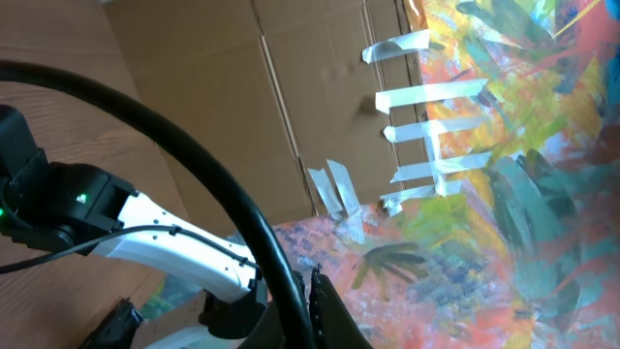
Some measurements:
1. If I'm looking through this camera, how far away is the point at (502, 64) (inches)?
35.9 in
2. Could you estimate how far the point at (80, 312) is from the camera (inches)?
24.6 in
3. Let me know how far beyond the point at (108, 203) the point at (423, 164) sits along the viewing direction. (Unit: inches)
27.3 in
